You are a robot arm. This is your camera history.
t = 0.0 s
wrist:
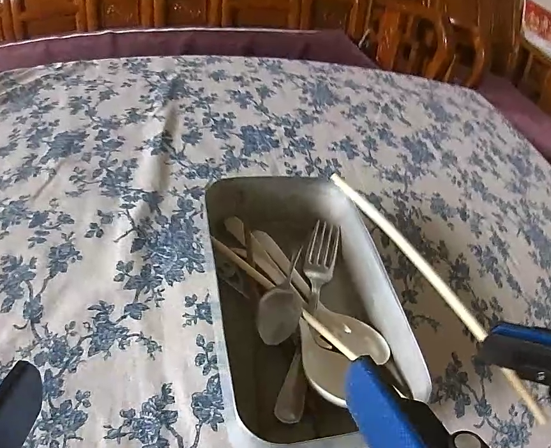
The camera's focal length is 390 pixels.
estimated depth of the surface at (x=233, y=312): 28.2 centimetres
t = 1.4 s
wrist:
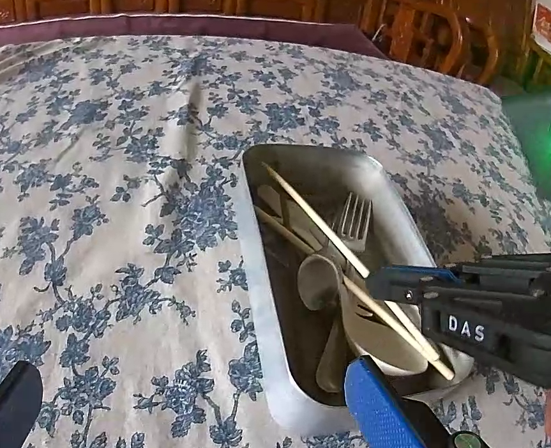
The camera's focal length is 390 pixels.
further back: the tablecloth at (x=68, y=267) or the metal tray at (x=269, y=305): the tablecloth
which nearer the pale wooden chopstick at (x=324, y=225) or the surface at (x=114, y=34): the pale wooden chopstick at (x=324, y=225)
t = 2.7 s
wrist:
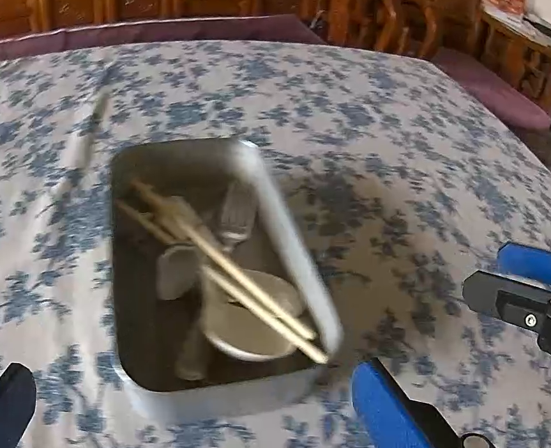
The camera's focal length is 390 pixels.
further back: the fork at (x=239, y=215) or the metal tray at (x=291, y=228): the fork
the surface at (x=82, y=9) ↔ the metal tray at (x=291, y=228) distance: 121.4 centimetres
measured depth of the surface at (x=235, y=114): 46.6 centimetres
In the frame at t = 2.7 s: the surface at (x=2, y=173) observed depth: 33.1 centimetres
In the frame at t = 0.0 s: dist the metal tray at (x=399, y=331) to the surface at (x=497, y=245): 24.5 centimetres
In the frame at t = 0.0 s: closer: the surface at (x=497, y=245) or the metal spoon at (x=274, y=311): the metal spoon at (x=274, y=311)
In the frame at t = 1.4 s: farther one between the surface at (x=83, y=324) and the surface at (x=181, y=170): the surface at (x=181, y=170)
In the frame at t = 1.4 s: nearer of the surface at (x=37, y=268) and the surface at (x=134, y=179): the surface at (x=37, y=268)
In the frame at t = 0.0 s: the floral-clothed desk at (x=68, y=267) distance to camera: 28.6 centimetres
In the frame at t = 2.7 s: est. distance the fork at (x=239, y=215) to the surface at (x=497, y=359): 25.2 centimetres
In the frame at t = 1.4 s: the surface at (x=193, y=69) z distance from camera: 51.7 centimetres
